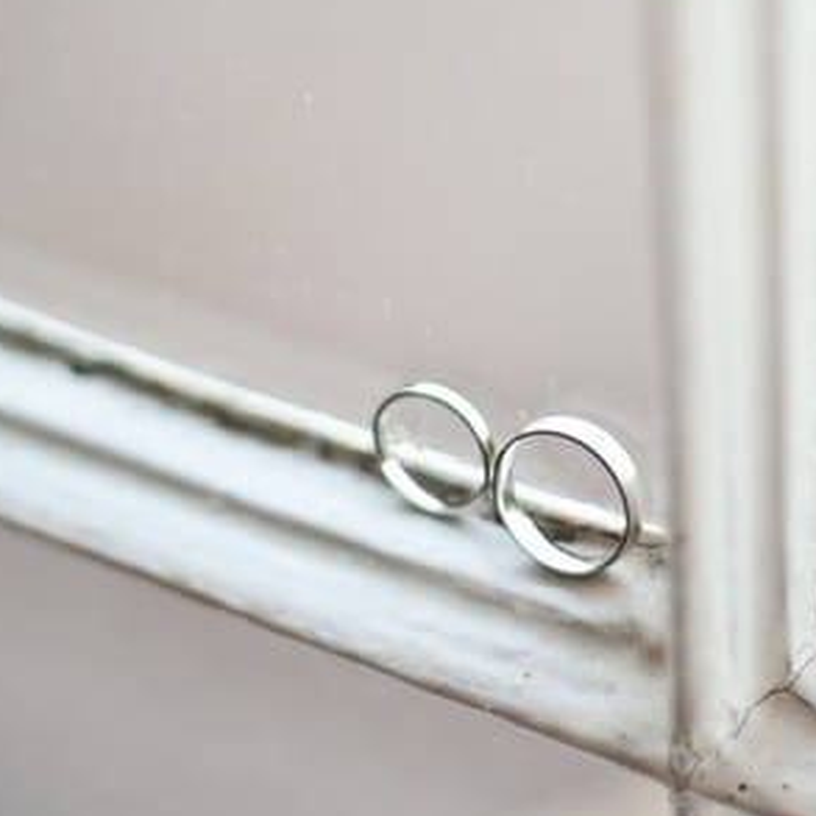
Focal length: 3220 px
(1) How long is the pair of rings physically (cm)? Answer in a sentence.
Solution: In the real world, the longest dimension of the pair of rings is about 4 cm.
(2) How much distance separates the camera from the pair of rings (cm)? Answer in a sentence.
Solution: The photo places the pair of rings at a depth of 43 cm.
